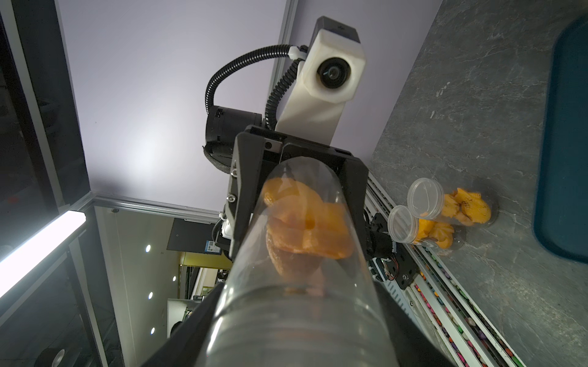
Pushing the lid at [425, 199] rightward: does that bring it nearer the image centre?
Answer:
no
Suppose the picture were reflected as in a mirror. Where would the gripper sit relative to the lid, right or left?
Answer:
right
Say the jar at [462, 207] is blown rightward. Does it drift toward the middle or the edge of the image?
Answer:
the edge
